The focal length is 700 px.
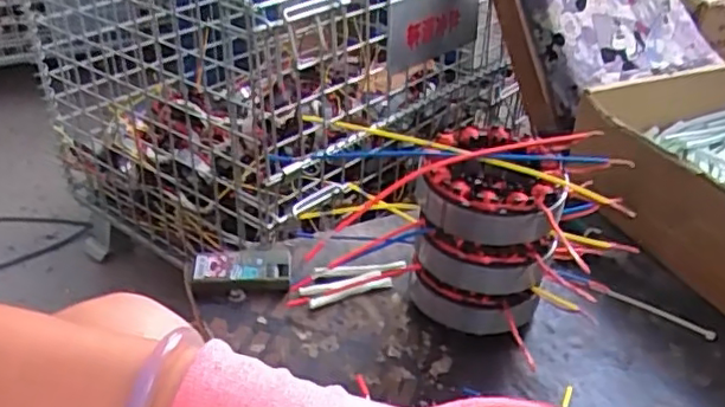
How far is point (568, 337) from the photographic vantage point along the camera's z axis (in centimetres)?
46.2

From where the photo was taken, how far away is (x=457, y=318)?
443 millimetres

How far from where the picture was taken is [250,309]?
0.467 m

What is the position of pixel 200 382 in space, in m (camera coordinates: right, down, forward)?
(-0.068, 0.075, 0.294)

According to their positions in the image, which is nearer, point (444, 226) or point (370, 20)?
point (444, 226)

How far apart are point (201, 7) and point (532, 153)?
3.779 ft

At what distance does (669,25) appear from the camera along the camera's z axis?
1.234 m

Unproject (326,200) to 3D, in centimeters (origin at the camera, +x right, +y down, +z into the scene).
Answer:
(-5.5, -0.5, 106.9)

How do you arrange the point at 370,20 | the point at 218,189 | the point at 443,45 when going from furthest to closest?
the point at 370,20, the point at 443,45, the point at 218,189

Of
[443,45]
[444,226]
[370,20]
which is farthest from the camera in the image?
[370,20]

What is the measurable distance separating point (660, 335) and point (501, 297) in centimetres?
12.3

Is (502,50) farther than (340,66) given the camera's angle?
No

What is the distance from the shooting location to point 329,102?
1527mm

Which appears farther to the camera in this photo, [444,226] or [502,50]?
[502,50]

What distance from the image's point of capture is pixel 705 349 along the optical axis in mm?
452

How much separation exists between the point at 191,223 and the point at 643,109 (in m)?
0.794

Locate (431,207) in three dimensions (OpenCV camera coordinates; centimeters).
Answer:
(4.0, 0.2, 40.9)

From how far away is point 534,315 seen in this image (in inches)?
18.41

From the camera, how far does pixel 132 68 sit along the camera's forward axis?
1219 millimetres

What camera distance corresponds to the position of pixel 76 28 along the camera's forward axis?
1200 millimetres

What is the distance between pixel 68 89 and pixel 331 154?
54.7 centimetres

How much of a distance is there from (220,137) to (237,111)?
0.534ft

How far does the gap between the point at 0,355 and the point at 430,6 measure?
38.61 inches
